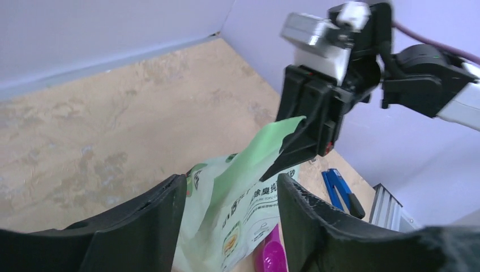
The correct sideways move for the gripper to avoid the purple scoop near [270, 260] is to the left.
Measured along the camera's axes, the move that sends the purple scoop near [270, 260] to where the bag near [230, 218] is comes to 2.4 inches to the left, 6.1 inches up and 9.1 inches back.
